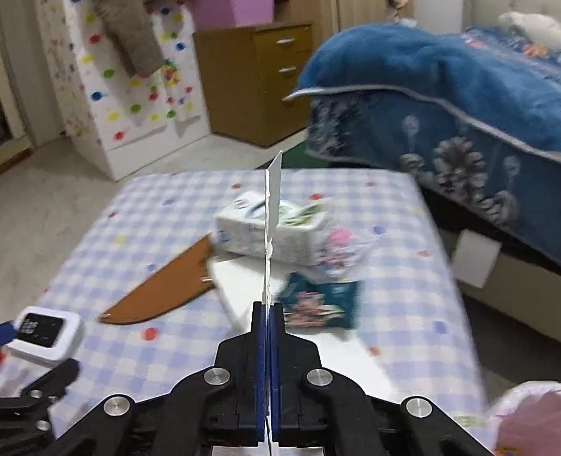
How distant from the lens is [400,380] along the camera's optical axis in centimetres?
21.0

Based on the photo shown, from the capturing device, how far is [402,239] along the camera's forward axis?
0.337 m

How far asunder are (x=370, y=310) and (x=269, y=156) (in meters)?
1.248

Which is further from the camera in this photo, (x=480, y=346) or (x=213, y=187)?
(x=480, y=346)

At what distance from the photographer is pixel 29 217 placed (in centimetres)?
129.4

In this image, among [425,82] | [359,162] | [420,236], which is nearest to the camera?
[420,236]

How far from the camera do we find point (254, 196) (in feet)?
1.086

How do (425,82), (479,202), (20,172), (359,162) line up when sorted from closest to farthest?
(425,82) < (479,202) < (359,162) < (20,172)

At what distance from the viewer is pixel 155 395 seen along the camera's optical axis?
212 millimetres

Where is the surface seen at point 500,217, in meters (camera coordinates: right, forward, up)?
(0.368, 0.444, 0.019)

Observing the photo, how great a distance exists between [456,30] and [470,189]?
85.56 inches

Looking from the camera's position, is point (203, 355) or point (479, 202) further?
point (479, 202)

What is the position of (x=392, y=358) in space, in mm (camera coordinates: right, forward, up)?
(89, 227, -102)

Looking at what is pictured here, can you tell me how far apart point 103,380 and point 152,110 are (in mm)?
1446

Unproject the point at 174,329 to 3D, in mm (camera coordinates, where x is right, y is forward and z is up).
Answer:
(-94, 263, -90)

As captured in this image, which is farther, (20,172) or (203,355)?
(20,172)

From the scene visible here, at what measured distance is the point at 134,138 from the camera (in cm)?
139.3

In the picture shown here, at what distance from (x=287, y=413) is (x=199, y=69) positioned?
1716 millimetres

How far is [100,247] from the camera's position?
14.21 inches

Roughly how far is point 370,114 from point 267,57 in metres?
0.947

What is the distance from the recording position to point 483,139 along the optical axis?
0.395 meters

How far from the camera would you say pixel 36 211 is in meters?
1.327

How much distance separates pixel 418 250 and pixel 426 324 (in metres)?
0.097
